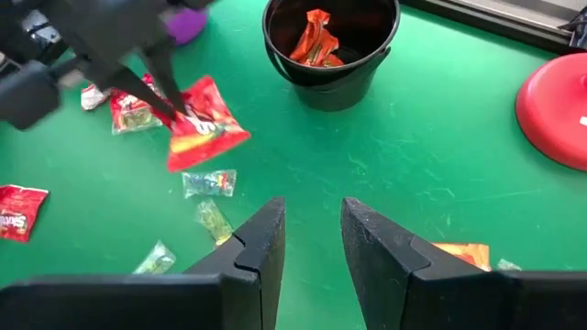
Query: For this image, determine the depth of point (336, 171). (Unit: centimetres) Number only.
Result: 37.9
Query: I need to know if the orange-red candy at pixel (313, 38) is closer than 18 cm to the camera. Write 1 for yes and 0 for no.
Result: 0
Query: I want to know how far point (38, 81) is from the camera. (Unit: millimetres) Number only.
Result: 202
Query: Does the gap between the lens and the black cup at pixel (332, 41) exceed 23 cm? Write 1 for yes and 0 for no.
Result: 1
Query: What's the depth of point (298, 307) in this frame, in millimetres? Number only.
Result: 332
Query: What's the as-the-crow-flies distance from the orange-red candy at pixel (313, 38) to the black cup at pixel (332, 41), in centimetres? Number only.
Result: 3.4
